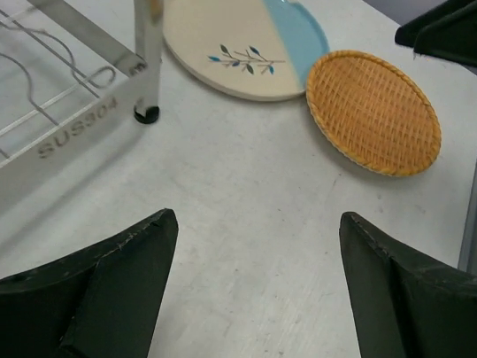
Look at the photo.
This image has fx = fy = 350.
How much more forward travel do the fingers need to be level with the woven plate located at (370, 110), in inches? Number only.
9.9

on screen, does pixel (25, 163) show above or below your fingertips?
Above

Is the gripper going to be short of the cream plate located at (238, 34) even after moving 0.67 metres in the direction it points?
No

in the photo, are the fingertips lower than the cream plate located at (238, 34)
Yes

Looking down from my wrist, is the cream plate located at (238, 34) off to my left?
Yes

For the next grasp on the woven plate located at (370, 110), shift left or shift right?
right

